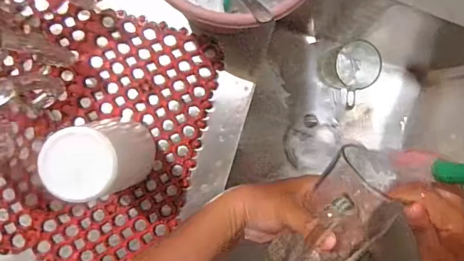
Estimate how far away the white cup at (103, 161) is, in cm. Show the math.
Edge pixels: (36, 172), (156, 151)
Actual size ≈ 11.8 cm
Size in the image = √((156 − 36)² + (172 − 151)²) = 122 px
Focal length ≈ 400 px
Depth = focal length × actual size / size in the image = 400 × 11.8 / 122 = 38.7 cm
